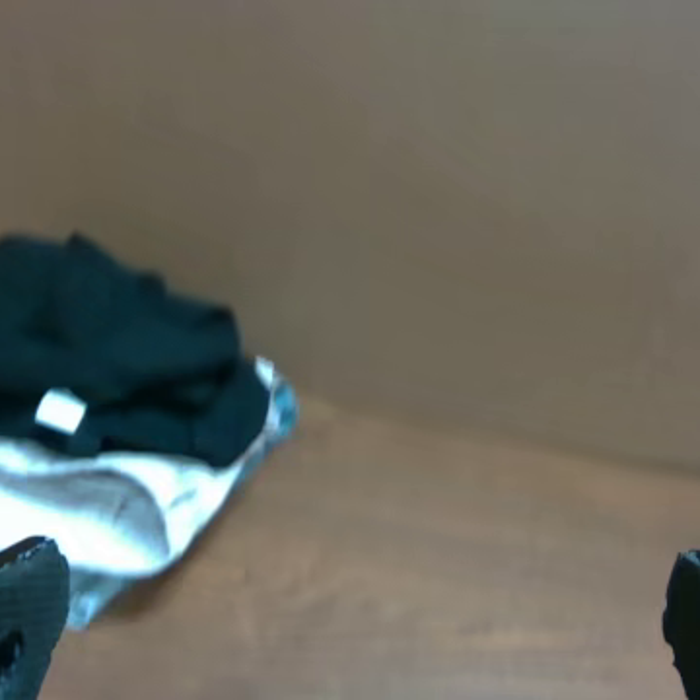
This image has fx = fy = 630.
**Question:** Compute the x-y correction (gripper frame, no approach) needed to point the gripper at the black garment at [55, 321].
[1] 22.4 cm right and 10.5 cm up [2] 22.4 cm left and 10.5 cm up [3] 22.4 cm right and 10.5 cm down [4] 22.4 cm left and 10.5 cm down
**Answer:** [4] 22.4 cm left and 10.5 cm down

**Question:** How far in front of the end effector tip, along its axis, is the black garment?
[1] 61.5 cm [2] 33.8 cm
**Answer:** [2] 33.8 cm

